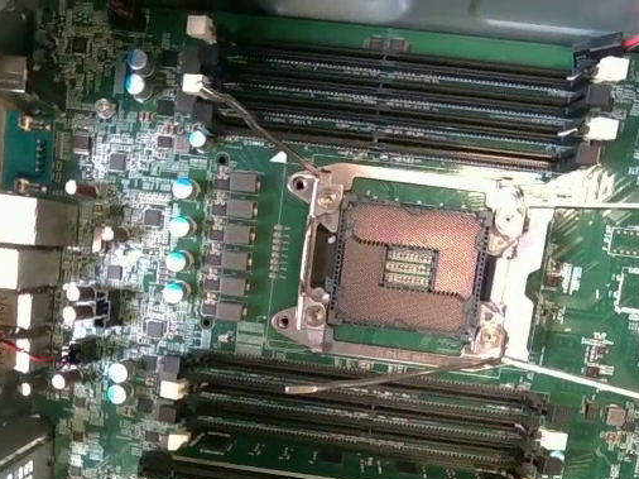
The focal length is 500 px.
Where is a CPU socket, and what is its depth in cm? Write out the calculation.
Location: (408, 260)
Endpoints: (336, 258), (481, 277)
Apparent size = √((481 - 336)² + (277 - 258)²) = 146 px
Actual size ≈ 5.8 cm
Depth = focal length · actual size / apparent size = 500 · 5.8 / 146 = 19.9 cm
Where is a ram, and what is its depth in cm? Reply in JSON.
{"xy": [356, 464], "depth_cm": 19.4}
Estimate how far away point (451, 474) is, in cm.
19.4
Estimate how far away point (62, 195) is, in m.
0.20
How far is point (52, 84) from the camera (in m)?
0.19
